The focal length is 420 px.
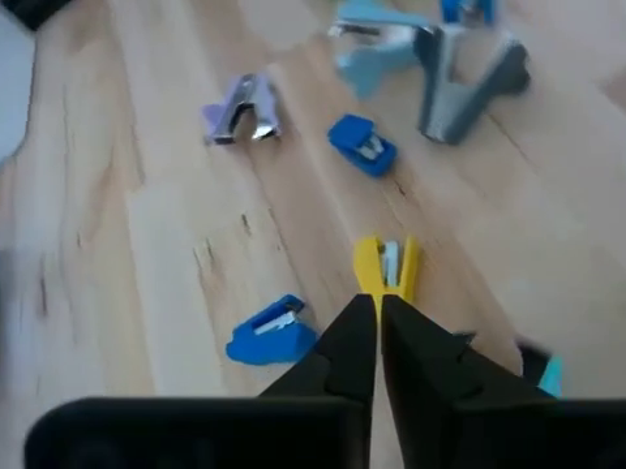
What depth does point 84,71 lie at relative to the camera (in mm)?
403

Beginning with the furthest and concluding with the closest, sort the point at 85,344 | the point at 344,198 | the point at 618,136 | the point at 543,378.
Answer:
the point at 85,344 → the point at 344,198 → the point at 618,136 → the point at 543,378

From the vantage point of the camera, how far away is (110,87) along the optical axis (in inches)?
14.61

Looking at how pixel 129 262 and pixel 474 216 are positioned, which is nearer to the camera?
pixel 474 216

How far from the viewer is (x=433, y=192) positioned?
0.196 m

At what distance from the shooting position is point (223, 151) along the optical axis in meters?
0.274

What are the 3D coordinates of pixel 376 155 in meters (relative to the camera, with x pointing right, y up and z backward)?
(0.030, 0.038, -0.201)

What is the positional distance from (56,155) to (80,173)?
0.155 feet

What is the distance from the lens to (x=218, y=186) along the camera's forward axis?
264 millimetres

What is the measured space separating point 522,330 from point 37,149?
0.413m

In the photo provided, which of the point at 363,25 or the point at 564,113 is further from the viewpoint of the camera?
the point at 363,25

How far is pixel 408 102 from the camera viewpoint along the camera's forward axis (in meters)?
0.223

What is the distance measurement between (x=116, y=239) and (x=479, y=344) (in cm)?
23.7

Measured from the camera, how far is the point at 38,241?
331mm

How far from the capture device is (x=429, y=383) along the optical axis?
6.5 centimetres

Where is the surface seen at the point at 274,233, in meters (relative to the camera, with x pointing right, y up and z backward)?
(-0.020, 0.000, -0.231)

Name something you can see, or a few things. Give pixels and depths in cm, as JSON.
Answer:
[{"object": "small yellow stapler", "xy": [386, 266], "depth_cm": 17.8}]

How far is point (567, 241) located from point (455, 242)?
0.044 metres
